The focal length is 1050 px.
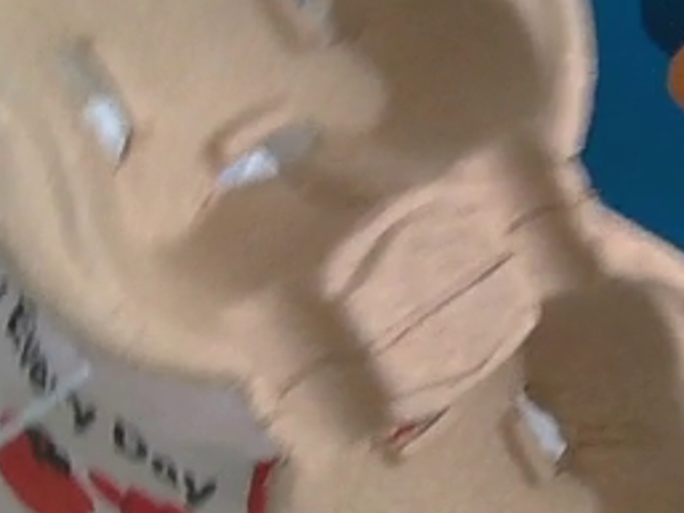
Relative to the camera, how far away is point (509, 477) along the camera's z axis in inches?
8.75

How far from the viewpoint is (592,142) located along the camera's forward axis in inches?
31.75

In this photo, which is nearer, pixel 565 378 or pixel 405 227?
pixel 405 227

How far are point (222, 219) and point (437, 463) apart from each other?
69 mm

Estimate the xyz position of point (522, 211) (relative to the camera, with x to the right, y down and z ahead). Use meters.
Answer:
(0.032, -0.008, 0.182)

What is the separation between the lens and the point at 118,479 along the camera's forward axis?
385 millimetres

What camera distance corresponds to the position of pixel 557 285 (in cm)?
18.8

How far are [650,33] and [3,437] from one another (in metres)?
0.538

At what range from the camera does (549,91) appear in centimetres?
18.0

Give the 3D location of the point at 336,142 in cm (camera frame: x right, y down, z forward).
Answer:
(-0.1, -2.1, 19.9)

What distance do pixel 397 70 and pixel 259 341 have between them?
0.064m

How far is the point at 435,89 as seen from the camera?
19.6 centimetres

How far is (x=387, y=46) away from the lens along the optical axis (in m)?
0.199

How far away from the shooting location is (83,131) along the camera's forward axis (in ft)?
0.517

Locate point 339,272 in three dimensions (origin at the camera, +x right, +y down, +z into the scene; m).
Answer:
(0.000, 0.003, 0.165)

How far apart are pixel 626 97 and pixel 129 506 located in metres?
0.529

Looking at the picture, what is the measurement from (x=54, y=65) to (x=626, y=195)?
69.4 cm

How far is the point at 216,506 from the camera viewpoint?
363 millimetres
